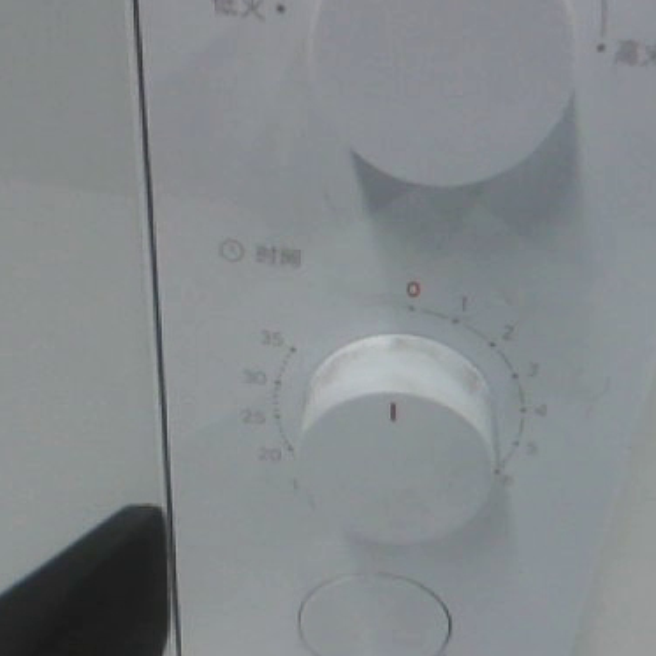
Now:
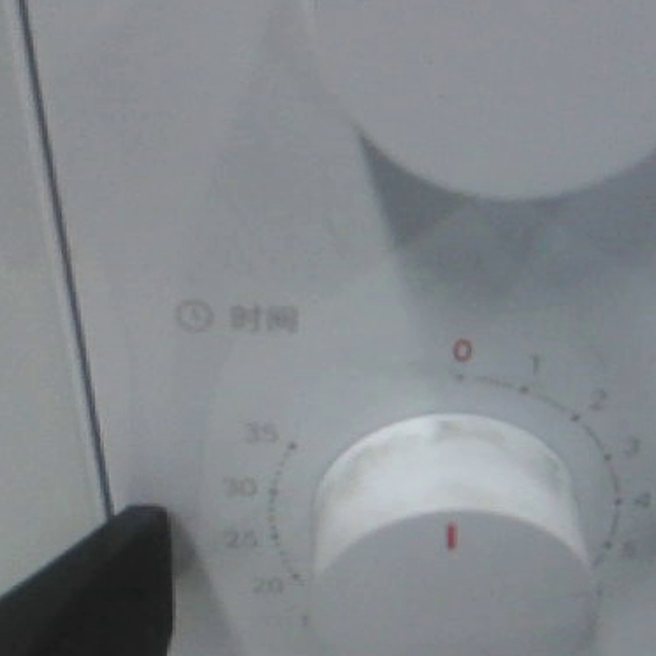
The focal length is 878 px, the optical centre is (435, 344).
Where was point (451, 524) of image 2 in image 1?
[393, 403]
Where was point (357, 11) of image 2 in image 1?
[342, 65]
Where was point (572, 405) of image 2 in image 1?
[489, 334]
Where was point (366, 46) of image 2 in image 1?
[346, 86]
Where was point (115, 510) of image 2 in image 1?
[168, 386]
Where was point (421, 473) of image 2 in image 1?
[377, 369]
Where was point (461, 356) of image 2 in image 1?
[412, 293]
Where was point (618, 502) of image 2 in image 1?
[523, 410]
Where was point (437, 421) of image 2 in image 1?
[393, 338]
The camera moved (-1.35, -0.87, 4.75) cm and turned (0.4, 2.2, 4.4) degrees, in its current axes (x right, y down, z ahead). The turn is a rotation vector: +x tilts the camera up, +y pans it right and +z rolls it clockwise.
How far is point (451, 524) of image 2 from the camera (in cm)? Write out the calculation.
In image 1: (393, 403)
Lens distortion: small
Corrected for the turn = (393, 403) rotated by (-0.4, -2.2, -4.4) degrees = (364, 414)
Parallax in y = 414 − 524 = -110 px
Pixels from centre = 414 − 344 = 70 px
Depth = (focal length × move down − pixels from centre × move ahead) / parallax = (878 × (-0.87) − 70 × 4.75) / (-110) = (-763.86 − 332.5) / (-110) = -1096.36 / (-110) = 10.0 cm
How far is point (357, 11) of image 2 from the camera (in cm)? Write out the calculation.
In image 1: (342, 65)
Lens distortion: small
Corrected for the turn = (342, 65) rotated by (-0.4, -2.2, -4.4) degrees = (287, 80)
Parallax in x = 287 − 357 = -70 px
Pixels from centre = 287 − 435 = -148 px
Depth = (focal length × move right − pixels from centre × move ahead) / parallax = (878 × (-1.35) − (-148) × 4.75) / (-70) = (-1185.3 − (-703)) / (-70) = -482.3 / (-70) = 6.9 cm
